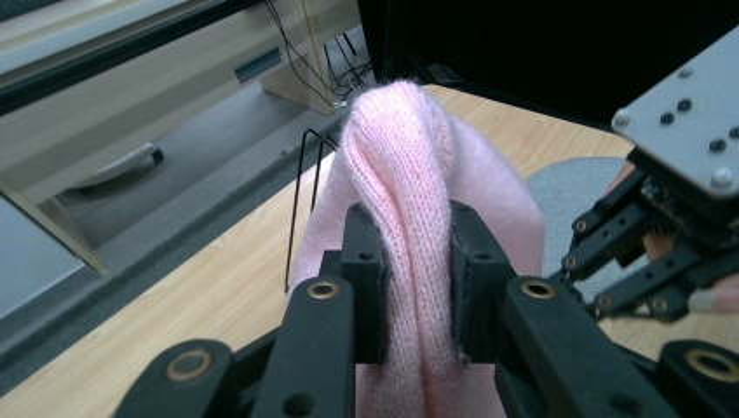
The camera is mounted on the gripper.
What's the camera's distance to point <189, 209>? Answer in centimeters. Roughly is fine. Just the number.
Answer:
150
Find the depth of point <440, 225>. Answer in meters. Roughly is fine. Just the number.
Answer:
0.09
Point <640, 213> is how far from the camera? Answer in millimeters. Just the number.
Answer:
194
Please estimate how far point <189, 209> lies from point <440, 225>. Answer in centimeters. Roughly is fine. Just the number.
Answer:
159
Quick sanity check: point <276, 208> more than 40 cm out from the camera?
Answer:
Yes
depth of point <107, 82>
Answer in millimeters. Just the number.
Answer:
1145
